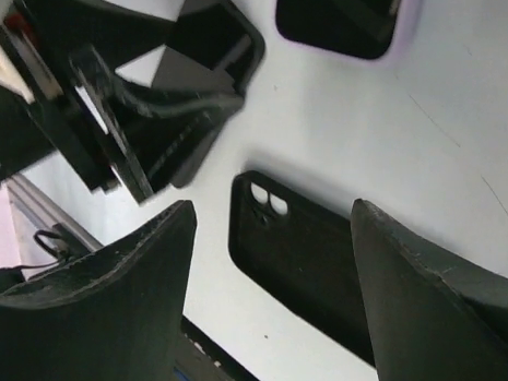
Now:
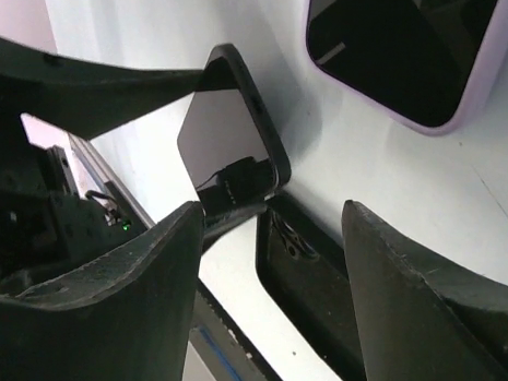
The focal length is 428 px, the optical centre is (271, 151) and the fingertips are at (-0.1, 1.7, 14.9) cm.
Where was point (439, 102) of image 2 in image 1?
[377, 37]
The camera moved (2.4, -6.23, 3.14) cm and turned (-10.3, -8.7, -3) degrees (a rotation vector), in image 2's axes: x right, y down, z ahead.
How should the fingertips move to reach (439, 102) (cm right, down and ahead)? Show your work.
Same point in image 1: (377, 37)
Lens distortion: small
Without the rotation = (377, 37) rotated by (10.3, 8.7, 3) degrees = (469, -51)
Disparity in y = -51 − 102 = -153 px
Pixels from centre = -51 − 151 = -202 px
Depth = (focal length × move down − pixels from centre × move ahead) ÷ disparity = (428 × (-6.23) − (-202) × 3.14) ÷ (-153) = (-2666.44 − (-634.28)) ÷ (-153) = -2032.16 ÷ (-153) = 13.3 cm
Right of the camera = (x − centre x) × depth ÷ focal length = (439 − 271) × 13.3 ÷ 428 = 5.2 cm
Down from the camera = (y − centre y) × depth ÷ focal length = (102 − 151) × 13.3 ÷ 428 = -1.5 cm
Offset = (right, down, depth) − fingertips = (5.2, -1.5, 13.3) − (-0.1, 1.7, 14.9) = (5.3, -3.2, -1.6) cm
Is that point where the fingertips would close? no
